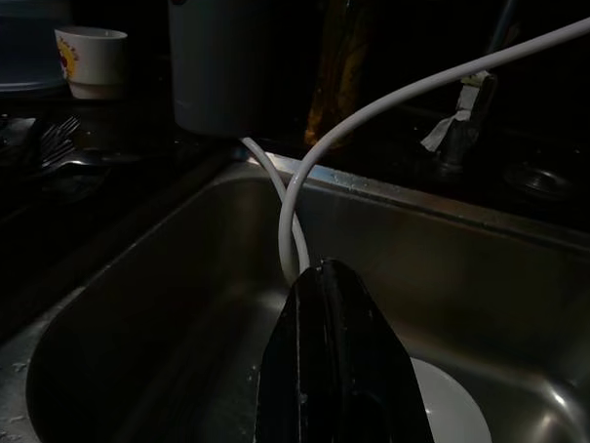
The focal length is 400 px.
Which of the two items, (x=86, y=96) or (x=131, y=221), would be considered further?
(x=86, y=96)

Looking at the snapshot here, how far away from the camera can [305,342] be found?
0.073 metres

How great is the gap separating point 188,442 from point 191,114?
34.0 centimetres

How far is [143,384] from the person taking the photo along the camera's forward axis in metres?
0.373

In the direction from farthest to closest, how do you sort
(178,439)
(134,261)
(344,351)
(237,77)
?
(237,77), (178,439), (134,261), (344,351)

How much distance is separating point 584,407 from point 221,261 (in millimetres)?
433

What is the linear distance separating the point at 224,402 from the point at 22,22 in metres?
0.491

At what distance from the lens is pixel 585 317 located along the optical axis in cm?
42.0

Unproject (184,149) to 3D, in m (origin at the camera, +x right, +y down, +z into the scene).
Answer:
(-0.118, -0.077, 0.421)

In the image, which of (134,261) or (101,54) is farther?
(101,54)

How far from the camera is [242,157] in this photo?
0.482 meters

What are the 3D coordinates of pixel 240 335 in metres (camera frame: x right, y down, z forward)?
(-0.067, 0.138, 0.483)

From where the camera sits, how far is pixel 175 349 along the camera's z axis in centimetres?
42.0

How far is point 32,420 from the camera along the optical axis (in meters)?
0.196

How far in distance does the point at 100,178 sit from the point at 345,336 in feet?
1.005

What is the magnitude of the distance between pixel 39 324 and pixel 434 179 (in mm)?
395

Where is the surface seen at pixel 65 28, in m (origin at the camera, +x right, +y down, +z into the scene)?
(-0.292, -0.245, 0.495)

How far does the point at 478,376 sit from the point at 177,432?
1.142 feet

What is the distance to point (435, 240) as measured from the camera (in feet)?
1.446

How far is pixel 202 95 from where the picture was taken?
435mm

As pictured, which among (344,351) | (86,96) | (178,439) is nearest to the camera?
(344,351)

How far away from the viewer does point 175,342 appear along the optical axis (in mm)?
421
